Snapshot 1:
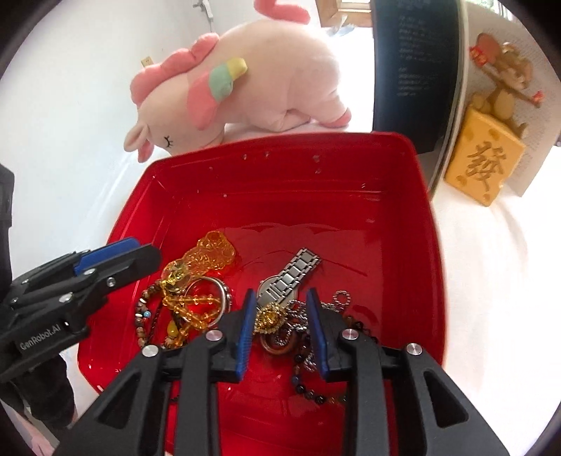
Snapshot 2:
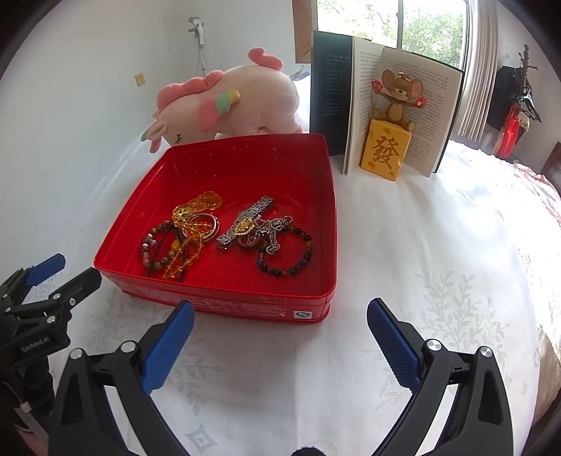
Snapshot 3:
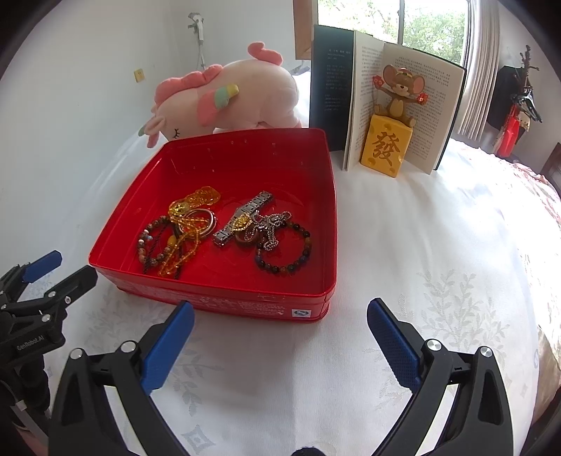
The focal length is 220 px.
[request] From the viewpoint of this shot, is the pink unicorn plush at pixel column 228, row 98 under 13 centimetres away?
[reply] no
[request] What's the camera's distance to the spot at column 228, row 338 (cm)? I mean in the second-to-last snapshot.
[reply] 18.5 centimetres
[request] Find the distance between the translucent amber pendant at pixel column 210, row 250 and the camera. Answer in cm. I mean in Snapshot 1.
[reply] 18.8 centimetres
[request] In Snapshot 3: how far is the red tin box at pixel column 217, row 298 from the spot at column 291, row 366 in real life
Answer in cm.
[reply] 8.6 centimetres
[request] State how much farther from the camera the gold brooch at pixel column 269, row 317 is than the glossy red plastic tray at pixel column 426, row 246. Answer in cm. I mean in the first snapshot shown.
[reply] 4.5 centimetres
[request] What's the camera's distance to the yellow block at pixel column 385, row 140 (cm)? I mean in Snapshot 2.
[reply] 26.8 centimetres
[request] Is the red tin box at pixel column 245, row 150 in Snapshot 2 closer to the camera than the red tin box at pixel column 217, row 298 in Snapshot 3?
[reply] no
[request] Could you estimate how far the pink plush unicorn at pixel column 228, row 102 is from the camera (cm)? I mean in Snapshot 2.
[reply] 28.9 centimetres
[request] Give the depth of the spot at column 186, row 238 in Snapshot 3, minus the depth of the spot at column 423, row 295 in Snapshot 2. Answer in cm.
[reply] 5.6 centimetres
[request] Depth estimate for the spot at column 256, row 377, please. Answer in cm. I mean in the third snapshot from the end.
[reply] 13.5 centimetres
